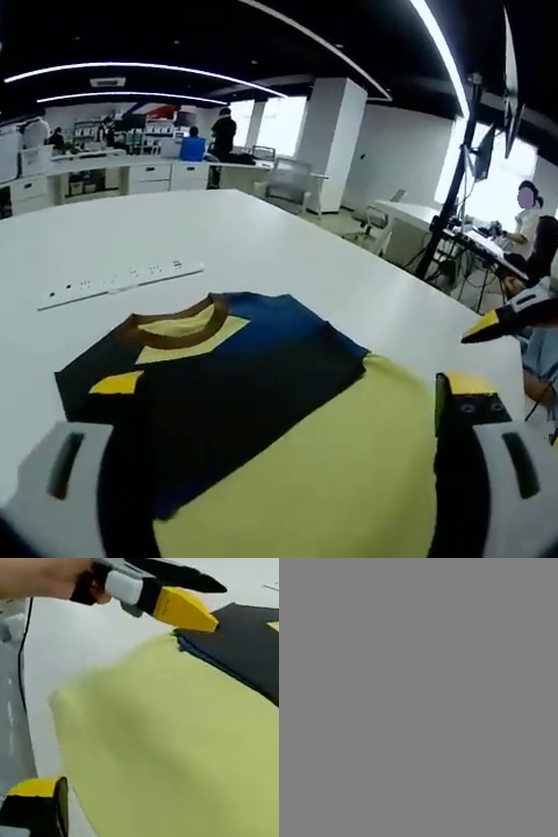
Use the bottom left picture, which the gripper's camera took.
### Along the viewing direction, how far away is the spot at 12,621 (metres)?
It's roughly 1.555 m from the lens.

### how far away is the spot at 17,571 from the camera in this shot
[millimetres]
Approximately 225 mm.

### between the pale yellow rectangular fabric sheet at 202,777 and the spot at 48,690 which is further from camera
The spot at 48,690 is more distant.

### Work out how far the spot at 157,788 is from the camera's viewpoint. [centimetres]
22.4 cm or so.

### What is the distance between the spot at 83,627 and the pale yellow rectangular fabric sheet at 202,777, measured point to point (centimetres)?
Best guess: 45.6 cm.

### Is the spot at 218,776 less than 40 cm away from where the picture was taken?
yes

